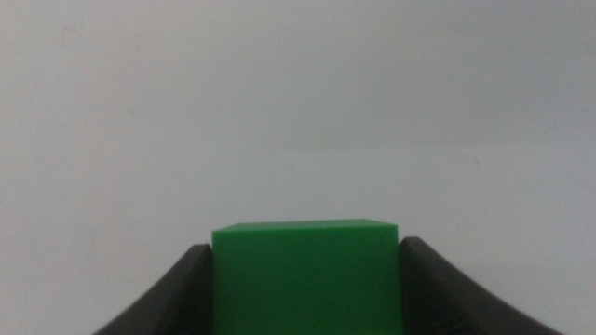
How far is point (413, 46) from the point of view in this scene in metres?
0.277

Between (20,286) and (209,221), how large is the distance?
0.118 m

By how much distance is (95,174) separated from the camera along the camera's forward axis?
0.265 m

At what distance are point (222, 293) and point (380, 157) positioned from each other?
0.174 metres

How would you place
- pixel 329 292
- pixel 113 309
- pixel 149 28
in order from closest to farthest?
pixel 329 292 → pixel 113 309 → pixel 149 28

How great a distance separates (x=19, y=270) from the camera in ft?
0.837

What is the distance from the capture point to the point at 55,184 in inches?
10.40

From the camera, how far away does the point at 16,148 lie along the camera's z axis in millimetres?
268

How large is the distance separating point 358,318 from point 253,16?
0.739ft

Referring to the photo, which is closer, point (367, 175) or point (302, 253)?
point (302, 253)

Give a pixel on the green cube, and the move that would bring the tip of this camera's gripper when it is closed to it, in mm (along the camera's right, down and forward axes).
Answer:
(305, 275), offset (-2, -1, -4)

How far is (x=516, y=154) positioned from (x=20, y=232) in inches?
12.18

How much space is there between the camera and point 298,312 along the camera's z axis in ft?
0.376

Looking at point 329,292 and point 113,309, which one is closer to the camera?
point 329,292

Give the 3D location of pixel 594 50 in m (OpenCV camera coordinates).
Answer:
(0.193, -0.076, 0.273)

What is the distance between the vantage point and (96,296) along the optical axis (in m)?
0.254

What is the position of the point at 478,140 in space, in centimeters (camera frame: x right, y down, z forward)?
(11.3, -1.7, 26.6)

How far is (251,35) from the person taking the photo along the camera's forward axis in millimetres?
281
